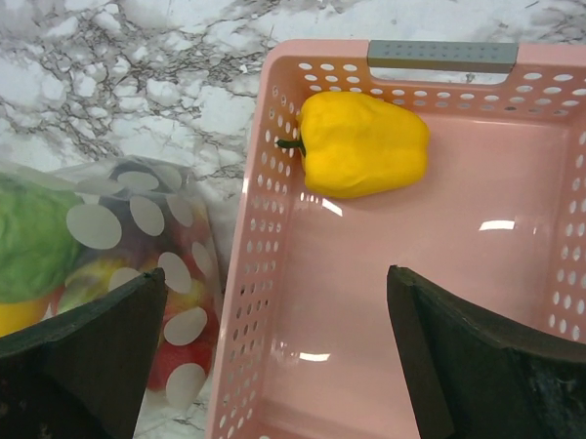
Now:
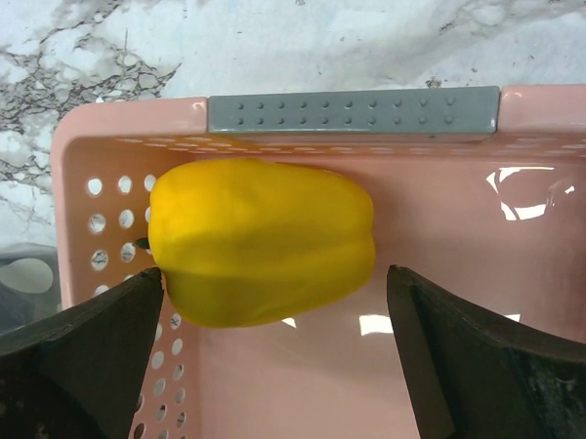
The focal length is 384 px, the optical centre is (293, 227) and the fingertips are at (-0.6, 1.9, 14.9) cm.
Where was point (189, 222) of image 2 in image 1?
[334, 116]
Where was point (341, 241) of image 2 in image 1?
[411, 147]
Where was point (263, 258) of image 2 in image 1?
[371, 144]
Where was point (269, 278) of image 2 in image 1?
[371, 158]
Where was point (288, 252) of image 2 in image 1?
[384, 144]
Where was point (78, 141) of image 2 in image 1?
[282, 60]
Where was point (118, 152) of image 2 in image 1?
[289, 79]
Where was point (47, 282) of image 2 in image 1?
[179, 183]
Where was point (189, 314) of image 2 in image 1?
[321, 174]
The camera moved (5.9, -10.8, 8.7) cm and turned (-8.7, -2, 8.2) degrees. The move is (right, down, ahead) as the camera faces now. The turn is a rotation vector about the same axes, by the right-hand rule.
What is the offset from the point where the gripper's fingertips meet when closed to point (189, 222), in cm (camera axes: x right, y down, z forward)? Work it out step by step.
In image 1: (334, 116)
Lens distortion: small
Corrected for the turn = (334, 116) rotated by (8.7, 2, -8.2) degrees = (329, 43)
Shift in y = 43 − 222 = -179 px
Pixels from centre = 43 − 227 = -184 px
Depth = (focal length × move down − pixels from centre × move ahead) / shift = (384 × (-10.8) − (-184) × 8.7) / (-179) = (-4147.2 − (-1600.8)) / (-179) = -2546.4 / (-179) = 14.2 cm
Right of the camera = (x − centre x) × depth / focal length = (189 − 293) × 14.2 / 384 = -3.8 cm
Down from the camera = (y − centre y) × depth / focal length = (222 − 227) × 14.2 / 384 = -0.2 cm
From the fingertips = (right, down, depth) − fingertips = (-3.8, -0.2, 14.2) − (-0.6, 1.9, 14.9) = (-3.2, -2.1, -0.7) cm
Would the fingertips close on that exact spot? no
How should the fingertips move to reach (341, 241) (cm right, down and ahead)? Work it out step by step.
In image 1: (411, 147)
Lens distortion: small
Corrected for the turn = (411, 147) rotated by (8.7, 2, -8.2) degrees = (414, 64)
Shift in y = 64 − 241 = -177 px
Pixels from centre = 64 − 227 = -163 px
Depth = (focal length × move down − pixels from centre × move ahead) / shift = (384 × (-10.8) − (-163) × 8.7) / (-177) = (-4147.2 − (-1418.1)) / (-177) = -2729.1 / (-177) = 15.4 cm
Right of the camera = (x − centre x) × depth / focal length = (341 − 293) × 15.4 / 384 = 1.9 cm
Down from the camera = (y − centre y) × depth / focal length = (241 − 227) × 15.4 / 384 = 0.6 cm
From the fingertips = (right, down, depth) − fingertips = (1.9, 0.6, 15.4) − (-0.6, 1.9, 14.9) = (2.5, -1.3, 0.5) cm
Would the fingertips close on that exact spot? maybe
